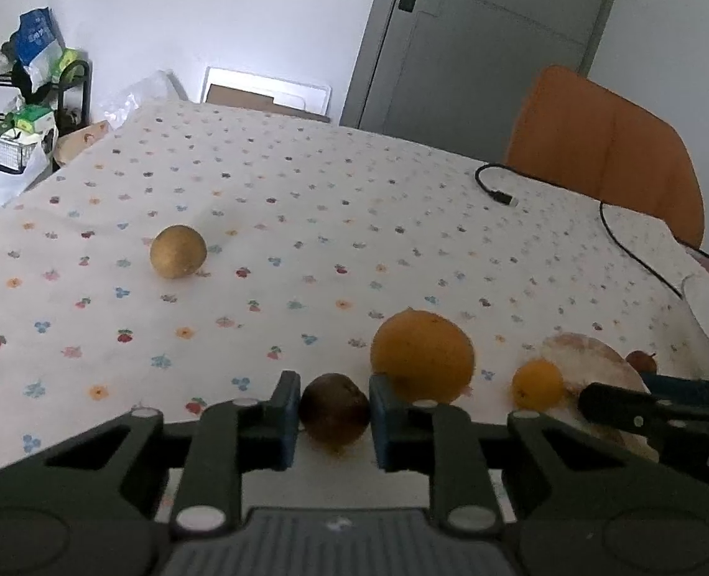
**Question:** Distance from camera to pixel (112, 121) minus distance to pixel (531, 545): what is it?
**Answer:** It's 129.7 cm farther away.

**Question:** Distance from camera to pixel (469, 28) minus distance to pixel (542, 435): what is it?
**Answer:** It's 136.8 cm farther away.

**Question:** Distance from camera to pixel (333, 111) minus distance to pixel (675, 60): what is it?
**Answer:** It's 56.7 cm farther away.

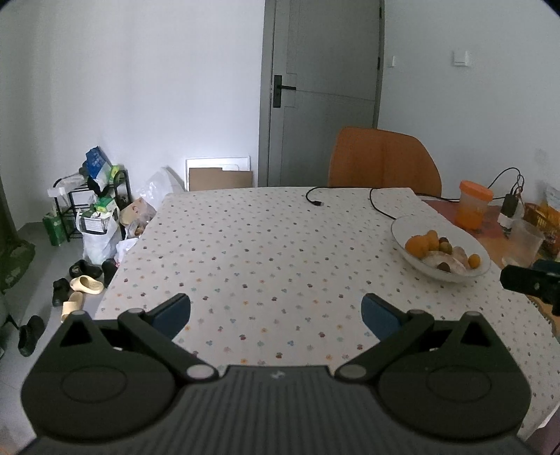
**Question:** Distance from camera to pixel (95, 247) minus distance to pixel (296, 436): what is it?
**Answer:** It's 135.6 cm farther away.

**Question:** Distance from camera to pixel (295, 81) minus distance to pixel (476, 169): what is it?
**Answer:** It's 63.7 cm farther away.

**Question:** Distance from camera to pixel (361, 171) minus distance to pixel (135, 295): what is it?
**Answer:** It's 54.9 cm farther away.

